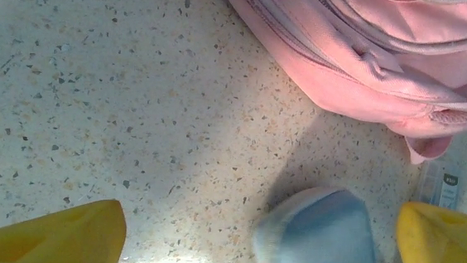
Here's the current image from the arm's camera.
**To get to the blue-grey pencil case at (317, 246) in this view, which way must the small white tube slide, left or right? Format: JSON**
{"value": "left"}

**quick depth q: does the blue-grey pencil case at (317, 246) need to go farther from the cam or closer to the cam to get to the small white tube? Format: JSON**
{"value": "farther"}

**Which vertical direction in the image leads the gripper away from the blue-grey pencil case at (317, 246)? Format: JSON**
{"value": "up"}

